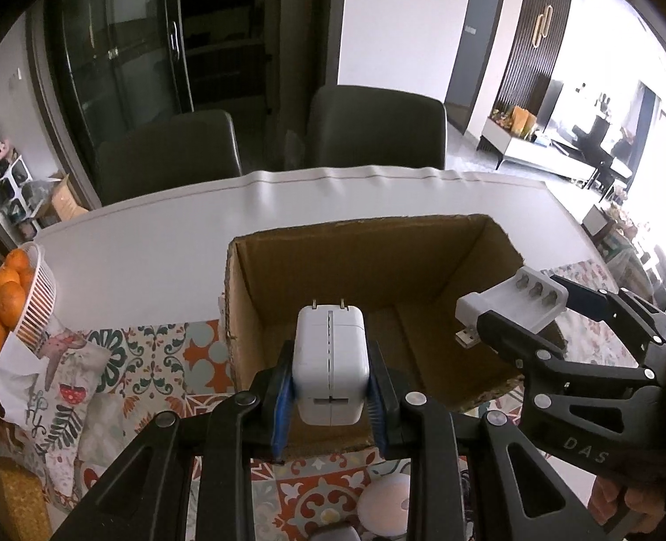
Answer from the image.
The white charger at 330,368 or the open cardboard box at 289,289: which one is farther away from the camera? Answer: The open cardboard box
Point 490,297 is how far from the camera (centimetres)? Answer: About 15.5cm
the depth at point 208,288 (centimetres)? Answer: About 33.7cm
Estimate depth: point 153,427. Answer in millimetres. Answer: About 57mm
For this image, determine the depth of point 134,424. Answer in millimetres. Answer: About 217mm
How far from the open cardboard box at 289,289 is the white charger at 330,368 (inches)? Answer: About 6.3in
